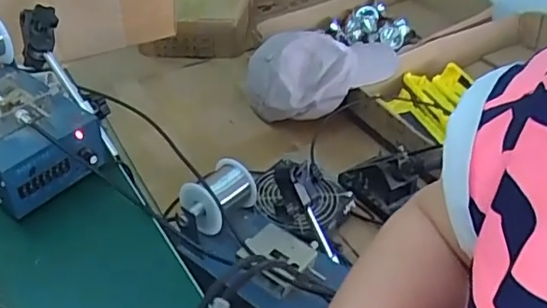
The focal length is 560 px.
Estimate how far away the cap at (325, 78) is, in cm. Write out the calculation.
Endpoints: (246, 74), (399, 66)
Real size ≈ 26.1 cm
Apparent size = √((399 - 246)² + (74 - 66)²) = 153 px
Distance = focal length · real size / apparent size = 560 · 26.1 / 153 = 95.5 cm
